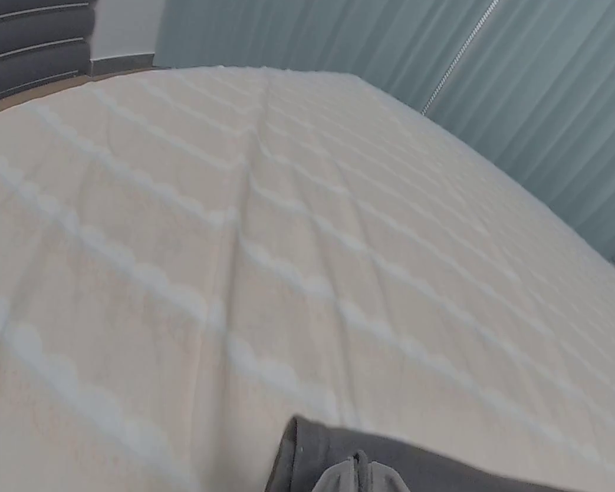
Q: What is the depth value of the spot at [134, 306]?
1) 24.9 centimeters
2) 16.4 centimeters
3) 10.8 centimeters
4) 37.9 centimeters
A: 2)
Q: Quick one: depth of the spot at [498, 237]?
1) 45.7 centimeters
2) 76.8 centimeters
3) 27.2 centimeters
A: 1)
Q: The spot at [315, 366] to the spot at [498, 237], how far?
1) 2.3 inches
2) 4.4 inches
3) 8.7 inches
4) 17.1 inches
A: 4)
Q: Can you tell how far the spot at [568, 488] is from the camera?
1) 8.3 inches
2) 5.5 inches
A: 2)
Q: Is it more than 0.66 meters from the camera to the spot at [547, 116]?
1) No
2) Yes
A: 2)
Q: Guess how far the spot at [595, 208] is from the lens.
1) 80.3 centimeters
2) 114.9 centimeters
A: 2)
